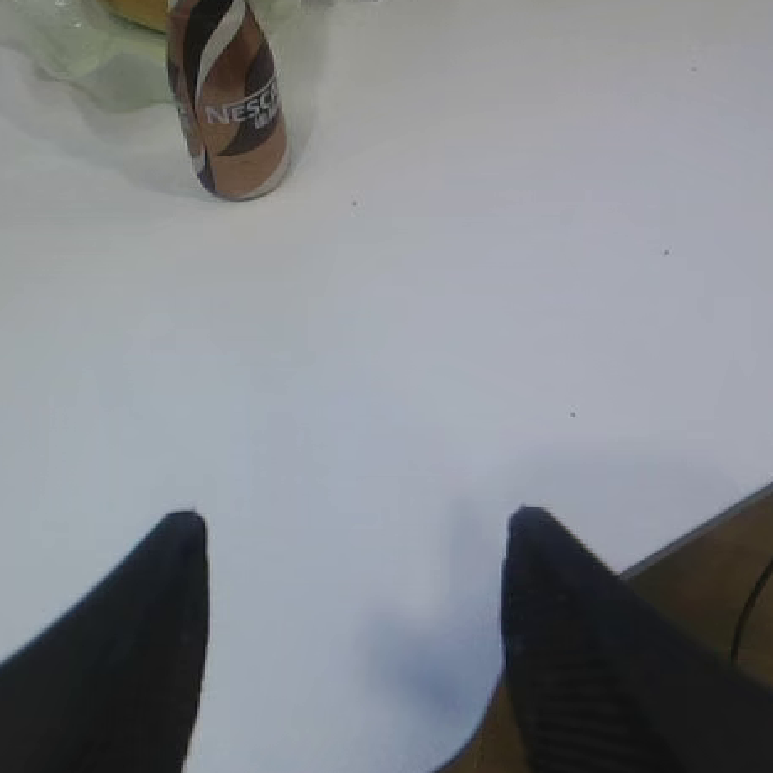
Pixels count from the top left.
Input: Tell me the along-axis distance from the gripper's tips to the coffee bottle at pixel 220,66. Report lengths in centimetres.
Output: It's 33.9 cm.
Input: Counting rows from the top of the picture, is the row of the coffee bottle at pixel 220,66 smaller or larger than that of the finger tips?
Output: The row number is smaller for the coffee bottle at pixel 220,66.
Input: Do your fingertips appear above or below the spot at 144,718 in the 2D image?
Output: The fingertips appear above the spot at 144,718 in the 2D image.
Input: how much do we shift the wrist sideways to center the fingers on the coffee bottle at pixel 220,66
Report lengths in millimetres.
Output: That's 64 mm left.
